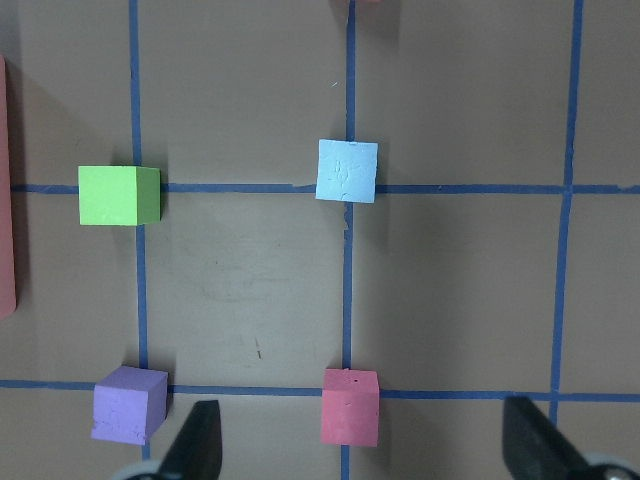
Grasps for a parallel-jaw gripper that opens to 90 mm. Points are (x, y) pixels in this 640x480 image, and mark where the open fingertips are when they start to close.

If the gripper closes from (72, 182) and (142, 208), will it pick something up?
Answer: No

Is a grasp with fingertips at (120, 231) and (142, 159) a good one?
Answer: Yes

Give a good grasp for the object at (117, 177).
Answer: [[115, 159], [125, 230]]

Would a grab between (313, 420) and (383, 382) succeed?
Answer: Yes

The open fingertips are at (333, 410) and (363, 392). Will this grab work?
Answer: No

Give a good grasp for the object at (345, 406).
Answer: [[313, 401], [385, 406]]

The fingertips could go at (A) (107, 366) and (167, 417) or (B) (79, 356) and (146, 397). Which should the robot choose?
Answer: A

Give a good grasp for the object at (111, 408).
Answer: [[101, 375], [165, 425]]

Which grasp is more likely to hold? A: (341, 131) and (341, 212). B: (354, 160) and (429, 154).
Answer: A

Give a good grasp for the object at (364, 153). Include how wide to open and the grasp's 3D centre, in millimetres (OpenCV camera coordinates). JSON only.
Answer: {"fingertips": [[309, 170], [383, 175]], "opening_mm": 78, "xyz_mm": [25, -72, 486]}

